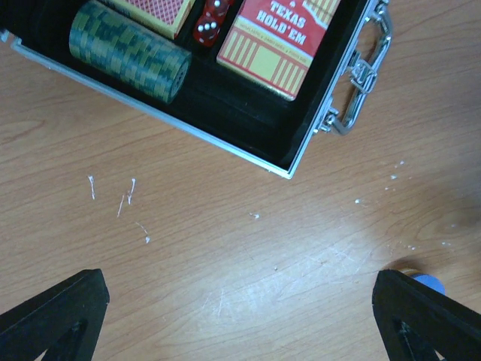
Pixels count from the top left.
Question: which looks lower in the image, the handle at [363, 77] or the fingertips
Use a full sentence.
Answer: The fingertips are lower in the image.

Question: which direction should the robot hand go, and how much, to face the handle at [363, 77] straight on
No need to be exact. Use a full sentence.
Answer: Depth aside, aligning with the handle at [363, 77] needs a move of 4 inches to the right and 2 inches up.

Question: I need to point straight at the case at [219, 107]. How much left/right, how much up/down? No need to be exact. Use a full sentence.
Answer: Relative to where the gripper currently aims, the case lies 1 inch to the left and 1 inch up.

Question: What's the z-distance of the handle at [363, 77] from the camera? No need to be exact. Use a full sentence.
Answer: Looking through the camera, the handle at [363, 77] is about 9 inches away.

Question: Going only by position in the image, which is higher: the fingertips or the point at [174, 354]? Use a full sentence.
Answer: In the image, the fingertips appear higher than the point at [174, 354].

